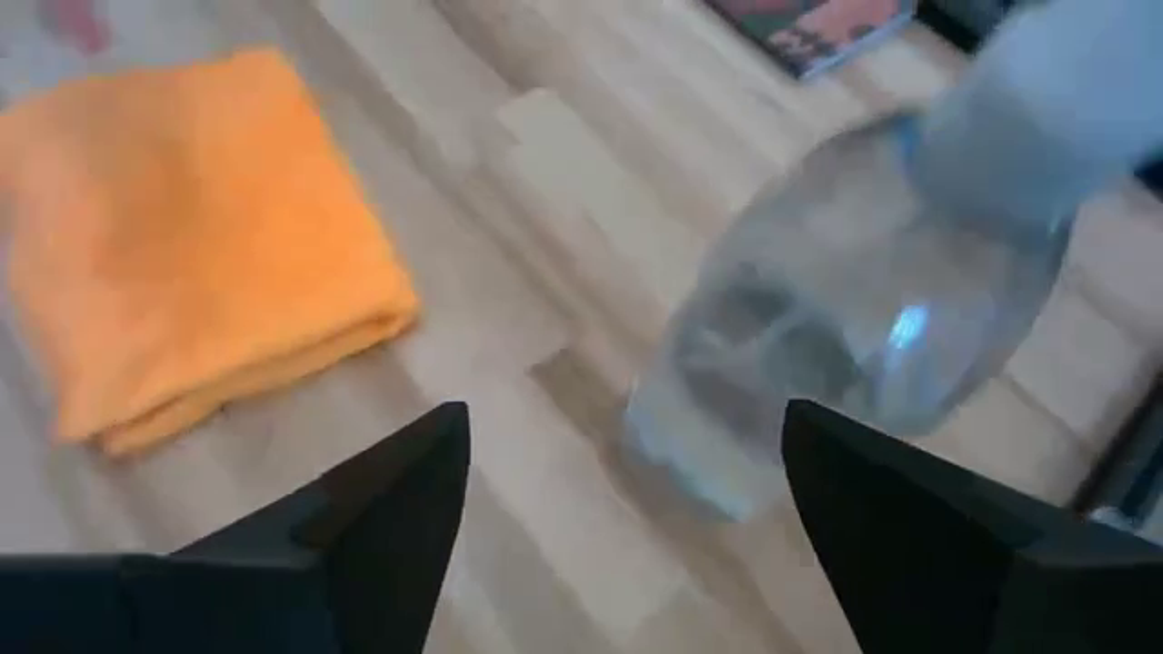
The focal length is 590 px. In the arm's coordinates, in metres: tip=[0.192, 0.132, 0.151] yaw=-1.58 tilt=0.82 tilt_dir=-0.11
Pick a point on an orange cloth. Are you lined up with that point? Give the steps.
Orange cloth: pixel (184, 238)
Spot straight below the gripper: (556, 540)
Offset right in the image ~ -0.191 m
Offset up in the image ~ 0.137 m
Image right, in the arm's axes = (cos(yaw), sin(yaw)) = (cos(-1.58), sin(-1.58)) = (-0.009, -1.000)
Image up, in the arm's axes = (-sin(yaw), cos(yaw)) = (1.000, -0.009)
Move = offset right * image right + offset up * image up = -0.191 * (-0.009, -1.000) + 0.137 * (1.000, -0.009) = (0.139, 0.190) m
New position = tip + move = (0.192, 0.132) + (0.139, 0.190) = (0.331, 0.322) m
Distance to move = sqrt(0.139**2 + 0.190**2) = 0.235 m
Lined up (within 0.02 m)? 0.235 >= 0.02, so no
